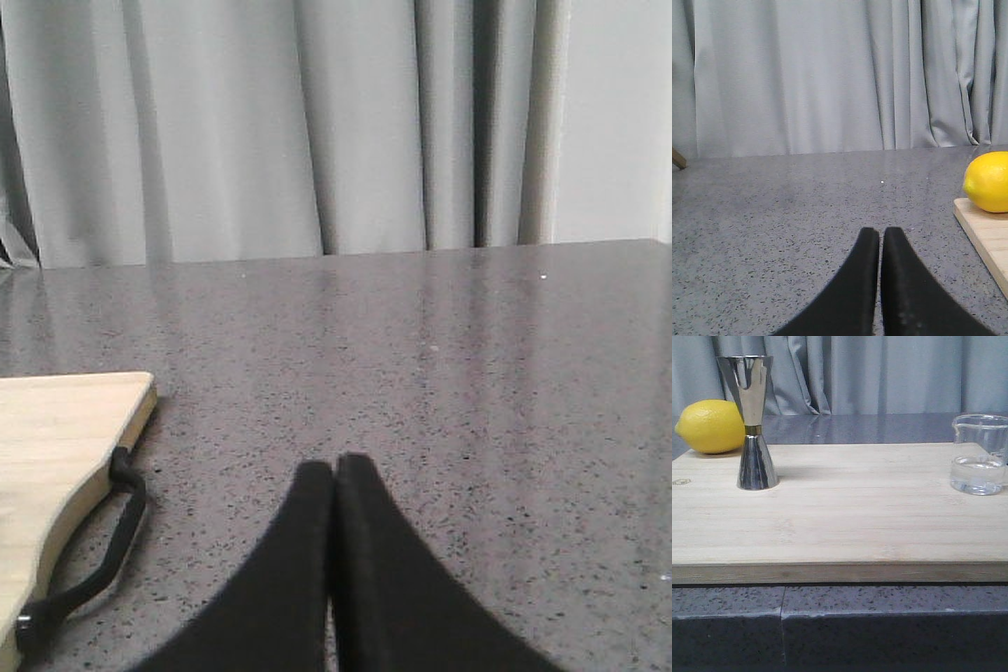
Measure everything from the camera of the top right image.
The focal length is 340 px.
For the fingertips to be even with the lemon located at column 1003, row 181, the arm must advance 21.1 cm.
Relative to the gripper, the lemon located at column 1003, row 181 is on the right.
